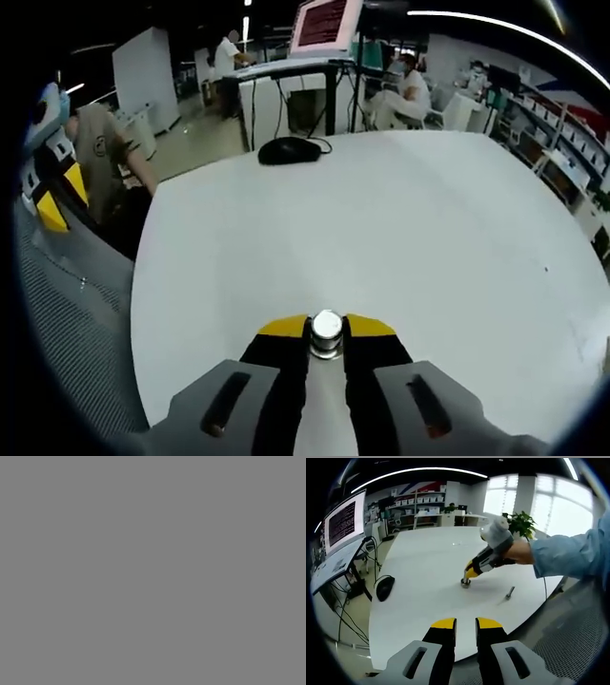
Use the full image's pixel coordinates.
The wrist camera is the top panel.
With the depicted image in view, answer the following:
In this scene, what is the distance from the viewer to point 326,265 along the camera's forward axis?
20.8 centimetres

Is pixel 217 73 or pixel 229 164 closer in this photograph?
pixel 229 164

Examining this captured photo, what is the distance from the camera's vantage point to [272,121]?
1.68m

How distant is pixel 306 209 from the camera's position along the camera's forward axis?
0.26 meters

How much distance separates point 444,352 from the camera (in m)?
0.14

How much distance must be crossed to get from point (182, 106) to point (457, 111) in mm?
6188

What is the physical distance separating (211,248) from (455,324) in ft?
0.95

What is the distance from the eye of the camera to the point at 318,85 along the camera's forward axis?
156.1 cm

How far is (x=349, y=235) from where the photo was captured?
0.23 meters

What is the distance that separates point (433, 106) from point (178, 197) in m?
2.46

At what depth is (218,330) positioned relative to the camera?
15.5 centimetres

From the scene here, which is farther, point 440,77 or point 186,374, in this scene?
point 440,77

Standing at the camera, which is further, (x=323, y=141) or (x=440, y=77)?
(x=440, y=77)

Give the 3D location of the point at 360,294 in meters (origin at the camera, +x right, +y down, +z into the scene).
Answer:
(0.041, 0.065, 0.185)

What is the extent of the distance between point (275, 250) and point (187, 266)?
113mm

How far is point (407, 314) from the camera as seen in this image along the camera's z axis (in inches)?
6.61

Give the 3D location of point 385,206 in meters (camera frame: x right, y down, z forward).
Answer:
(0.093, -0.028, 0.269)
